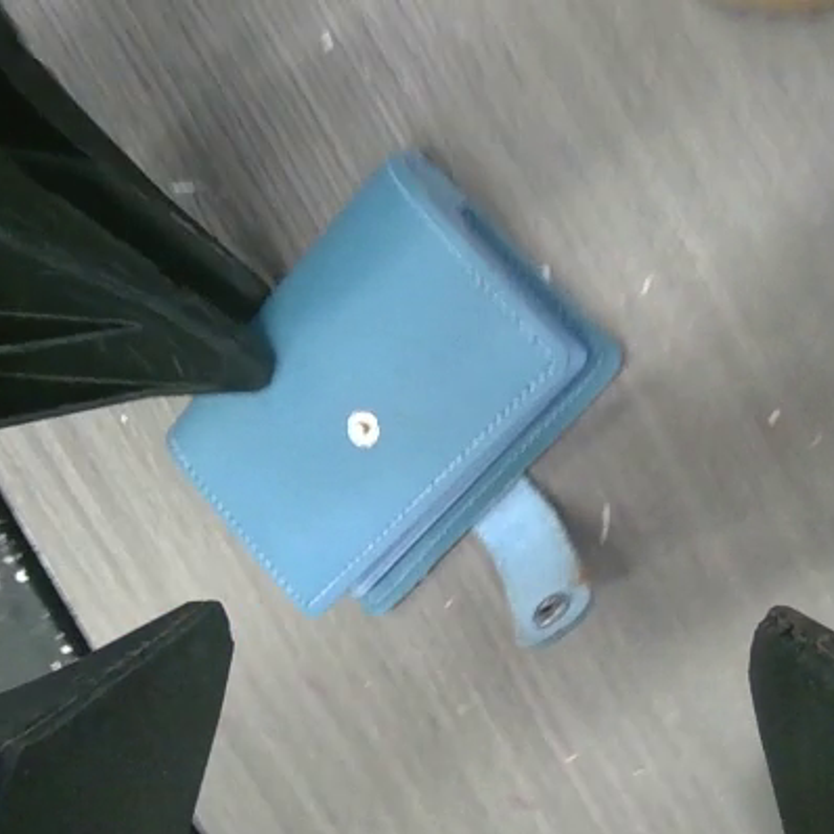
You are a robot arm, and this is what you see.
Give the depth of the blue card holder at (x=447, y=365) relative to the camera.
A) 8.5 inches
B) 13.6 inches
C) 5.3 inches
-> A
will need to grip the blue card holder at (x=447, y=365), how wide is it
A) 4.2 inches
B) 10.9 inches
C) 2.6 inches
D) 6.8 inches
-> A
